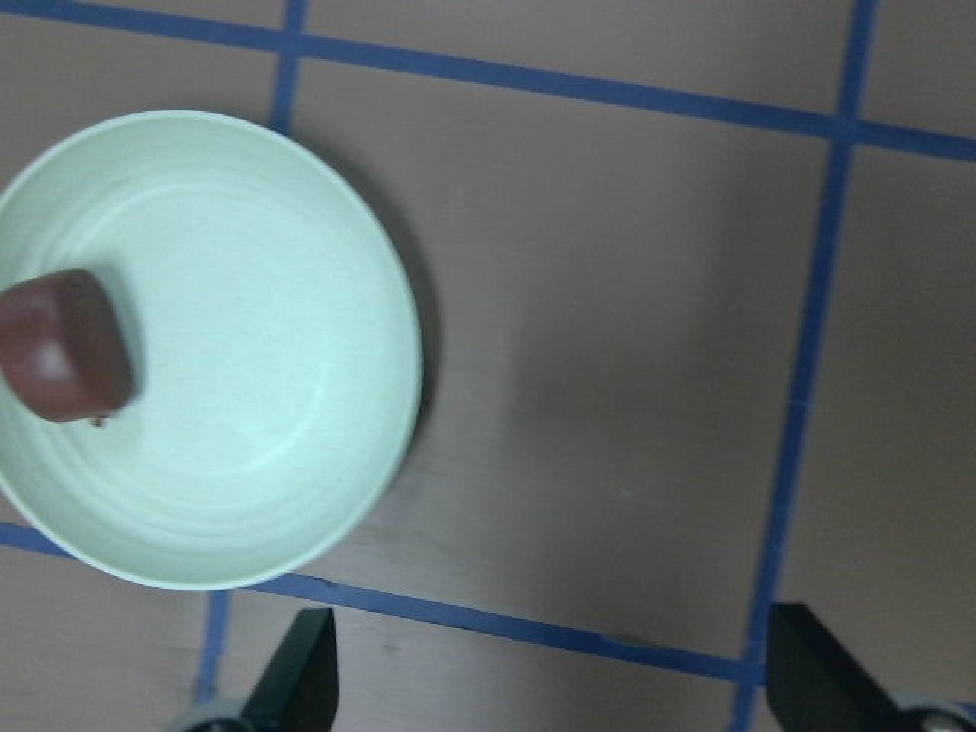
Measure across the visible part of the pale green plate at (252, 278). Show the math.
True span ≈ 19.7 cm
Opposite edges: (210, 115), (210, 587)
Span in pixels = 587 - 115 = 472 px
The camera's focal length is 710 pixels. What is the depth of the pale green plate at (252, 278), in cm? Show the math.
Distance = focal length * true span / span in pixels = 710 * 19.7 / 472 = 29.6 cm
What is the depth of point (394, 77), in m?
0.307
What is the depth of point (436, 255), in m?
0.310
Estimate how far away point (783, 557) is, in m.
0.309
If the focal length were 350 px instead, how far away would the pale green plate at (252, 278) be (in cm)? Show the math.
Distance = focal length * true span / span in pixels = 350 * 19.7 / 472 = 14.6 cm
